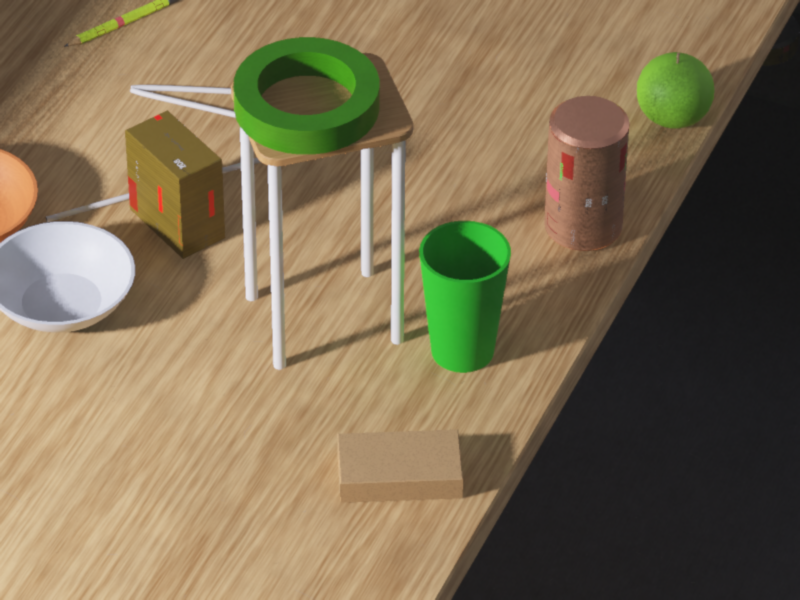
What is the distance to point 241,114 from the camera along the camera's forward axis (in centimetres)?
265.4

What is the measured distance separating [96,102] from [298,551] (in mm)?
566

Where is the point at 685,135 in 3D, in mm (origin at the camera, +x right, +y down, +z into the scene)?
(249, -144, 3015)

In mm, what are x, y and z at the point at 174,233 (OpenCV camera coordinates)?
(-189, -56, 2887)

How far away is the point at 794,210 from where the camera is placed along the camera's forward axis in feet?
13.434

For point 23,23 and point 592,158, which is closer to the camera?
point 592,158

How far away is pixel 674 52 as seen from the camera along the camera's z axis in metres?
3.008

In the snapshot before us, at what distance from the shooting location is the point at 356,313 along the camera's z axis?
2.850 m

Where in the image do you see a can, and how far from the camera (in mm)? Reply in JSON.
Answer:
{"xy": [586, 173], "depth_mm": 2841}

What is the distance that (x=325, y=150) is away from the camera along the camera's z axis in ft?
8.673

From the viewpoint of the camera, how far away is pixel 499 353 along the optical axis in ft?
9.240

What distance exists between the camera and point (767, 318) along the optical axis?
3.960 metres

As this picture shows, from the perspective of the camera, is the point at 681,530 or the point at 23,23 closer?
the point at 23,23

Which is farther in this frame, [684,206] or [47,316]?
[684,206]

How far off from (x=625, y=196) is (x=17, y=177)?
0.519m

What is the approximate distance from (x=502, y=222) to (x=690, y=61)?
22.5 centimetres

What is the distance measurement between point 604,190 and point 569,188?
0.029m

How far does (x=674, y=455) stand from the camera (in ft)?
12.470
